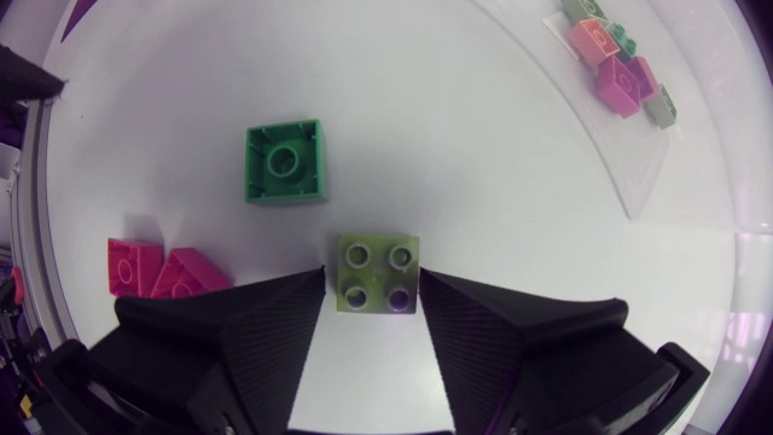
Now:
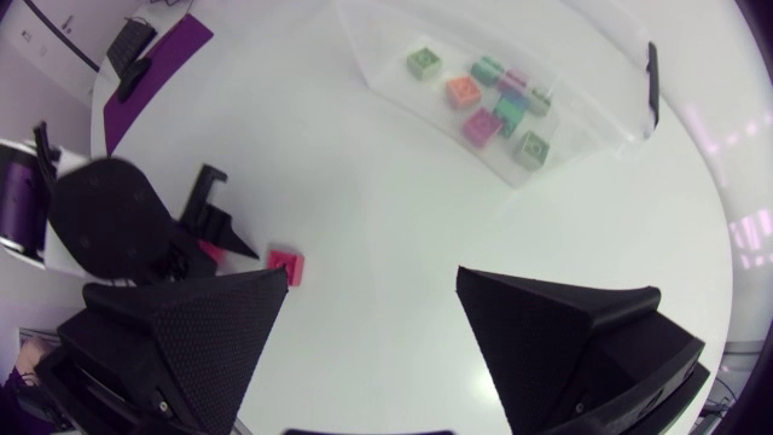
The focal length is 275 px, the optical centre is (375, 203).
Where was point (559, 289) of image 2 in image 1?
on the gripper
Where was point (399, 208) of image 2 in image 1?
[471, 199]
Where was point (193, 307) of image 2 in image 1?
on the gripper
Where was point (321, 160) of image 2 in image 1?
[332, 58]
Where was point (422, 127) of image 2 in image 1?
[527, 66]
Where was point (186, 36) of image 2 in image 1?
out of view
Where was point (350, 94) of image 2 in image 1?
out of view
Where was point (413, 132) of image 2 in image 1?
[514, 67]
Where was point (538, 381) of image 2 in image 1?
on the gripper
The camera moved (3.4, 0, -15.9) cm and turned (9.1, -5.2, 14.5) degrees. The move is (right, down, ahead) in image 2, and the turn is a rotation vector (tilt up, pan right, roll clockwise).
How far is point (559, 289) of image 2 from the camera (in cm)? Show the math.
In image 1: it moves with the camera, so can't triangulate
Estimated depth ≈ 5.6 cm
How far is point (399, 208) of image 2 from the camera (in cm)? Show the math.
In image 1: (471, 199)
Lens distortion: small
With the camera's turn undone = (471, 199) rotated by (-9.1, 5.2, -14.5) degrees = (501, 215)
Parallax in x = 501 − 399 = 102 px
Pixels from centre = 501 − 375 = 126 px
Depth = (focal length × move right − pixels from centre × move ahead) ÷ parallax = (275 × 3.4 − 126 × (-15.9)) ÷ 102 = (935 − (-2003.4)) ÷ 102 = 2938.4 ÷ 102 = 28.8 cm
